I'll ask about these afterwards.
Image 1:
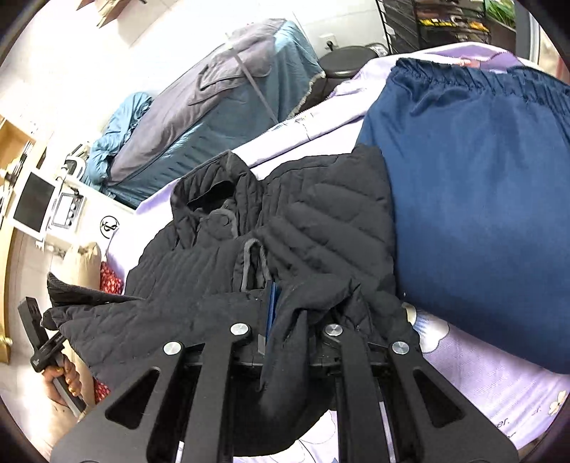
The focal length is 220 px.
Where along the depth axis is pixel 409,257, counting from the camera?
14.1 centimetres.
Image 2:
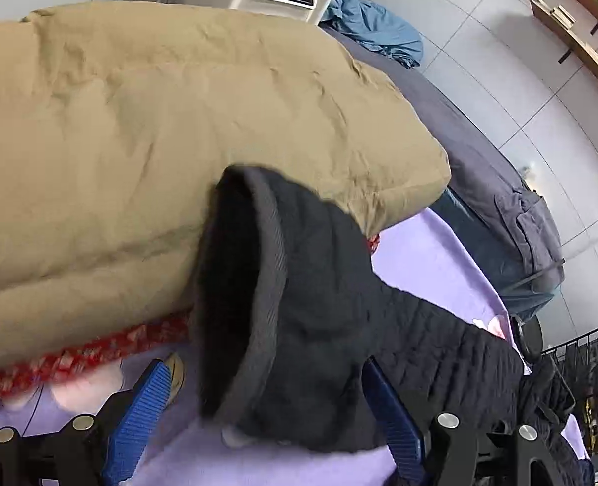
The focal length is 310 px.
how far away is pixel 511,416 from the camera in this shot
33.3 centimetres.
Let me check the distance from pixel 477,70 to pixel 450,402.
169.4 centimetres.
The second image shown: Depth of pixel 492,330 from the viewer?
43.6 centimetres.
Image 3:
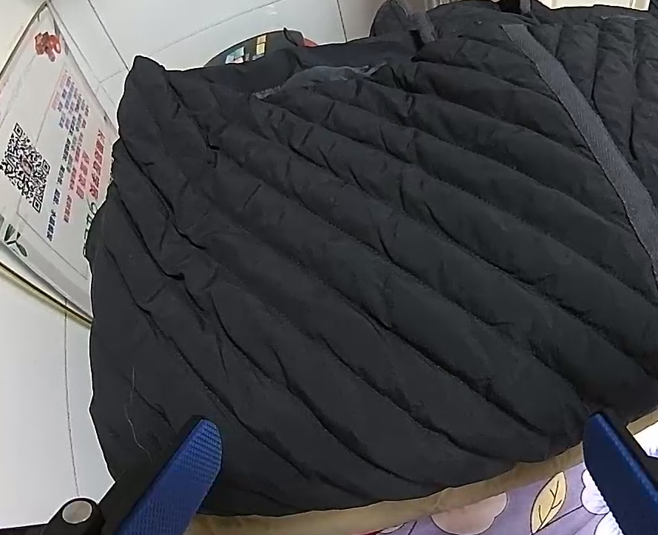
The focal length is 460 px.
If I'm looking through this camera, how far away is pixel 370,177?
19.0 centimetres.
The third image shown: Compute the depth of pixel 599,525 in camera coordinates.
28.3 centimetres.
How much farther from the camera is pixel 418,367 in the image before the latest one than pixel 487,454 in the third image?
15.8 centimetres.
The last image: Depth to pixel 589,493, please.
30.0 centimetres.
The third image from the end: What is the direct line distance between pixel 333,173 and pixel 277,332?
13.0 centimetres.
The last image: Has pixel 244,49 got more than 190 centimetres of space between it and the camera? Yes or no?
No.
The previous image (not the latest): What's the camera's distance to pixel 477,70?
125.5 centimetres.
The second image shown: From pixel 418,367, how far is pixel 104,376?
31.3 centimetres.
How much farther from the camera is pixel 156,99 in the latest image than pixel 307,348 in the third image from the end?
15.2 centimetres.
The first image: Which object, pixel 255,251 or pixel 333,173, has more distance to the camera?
Pixel 255,251.
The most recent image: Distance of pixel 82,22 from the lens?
104.1 centimetres.
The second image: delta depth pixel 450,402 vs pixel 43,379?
14.8 centimetres.
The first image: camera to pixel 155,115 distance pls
94.5 centimetres.
